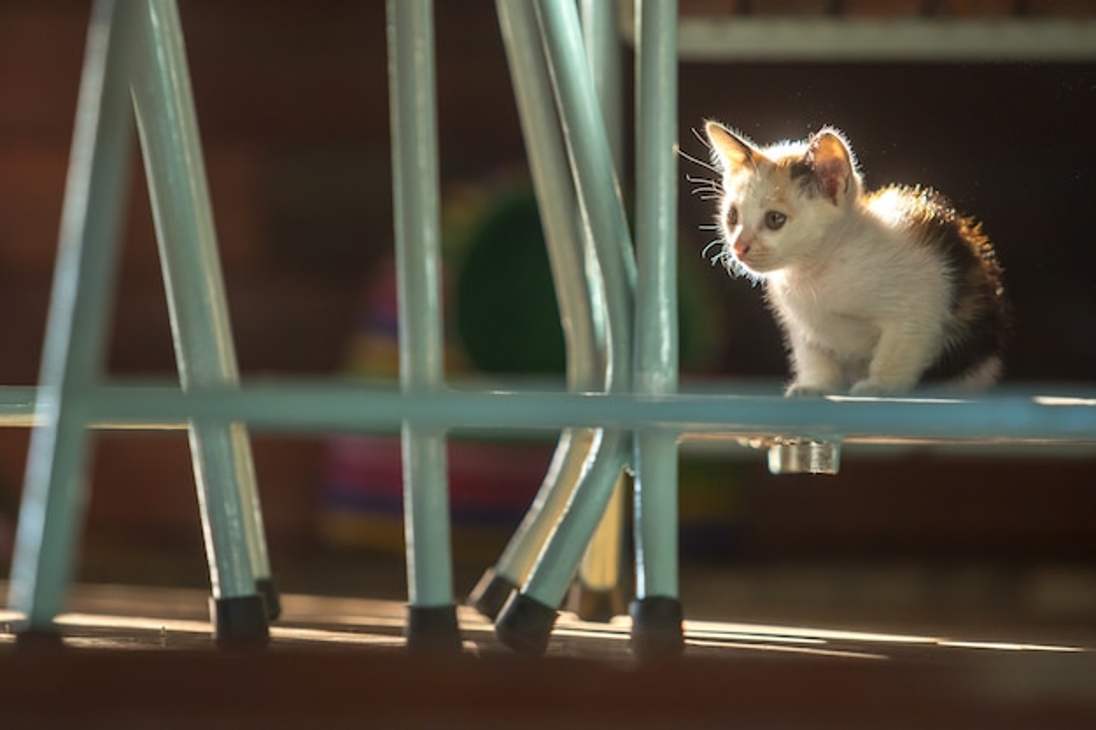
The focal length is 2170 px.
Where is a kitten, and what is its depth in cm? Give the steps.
Position in the image: (857, 270)
Edge pixels: (706, 130), (997, 375)
Size in the image = √((997 - 706)² + (375 - 130)²) = 380 px
Actual size ≈ 19.0 cm
Depth = focal length · actual size / size in the image = 2170 · 19.0 / 380 = 108.5 cm
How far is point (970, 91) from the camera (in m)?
1.055
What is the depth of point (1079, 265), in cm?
109.4
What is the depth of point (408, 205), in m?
1.004
